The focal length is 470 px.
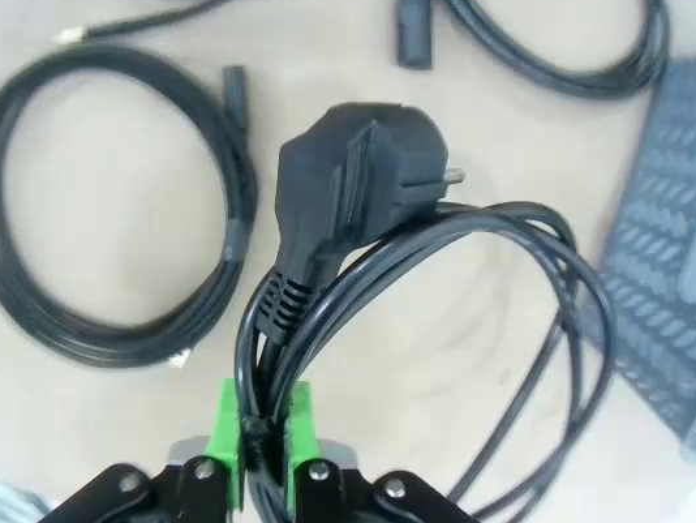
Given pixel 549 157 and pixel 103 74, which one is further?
pixel 549 157

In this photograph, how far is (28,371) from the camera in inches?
9.55

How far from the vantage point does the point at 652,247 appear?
23.0 cm

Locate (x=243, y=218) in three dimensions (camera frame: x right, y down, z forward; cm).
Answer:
(-5.0, -2.1, 22.2)

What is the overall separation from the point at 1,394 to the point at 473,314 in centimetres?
30.8

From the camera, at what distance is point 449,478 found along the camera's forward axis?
31.4cm

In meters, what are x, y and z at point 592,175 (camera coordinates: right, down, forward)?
(0.147, -0.053, 0.257)

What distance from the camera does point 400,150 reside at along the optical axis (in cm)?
10.4

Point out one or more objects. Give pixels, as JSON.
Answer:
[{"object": "cables", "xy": [360, 274]}]

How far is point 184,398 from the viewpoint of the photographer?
0.863 ft

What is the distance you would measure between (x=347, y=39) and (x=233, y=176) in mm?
87

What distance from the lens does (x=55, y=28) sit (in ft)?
0.619

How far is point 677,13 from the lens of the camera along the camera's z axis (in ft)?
0.753

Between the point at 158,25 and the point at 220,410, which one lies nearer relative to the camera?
the point at 220,410

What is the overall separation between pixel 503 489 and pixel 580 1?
1.132 feet

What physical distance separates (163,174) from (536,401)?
0.275m

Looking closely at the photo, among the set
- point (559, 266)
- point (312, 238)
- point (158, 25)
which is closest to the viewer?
point (312, 238)

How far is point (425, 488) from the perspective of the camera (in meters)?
0.089
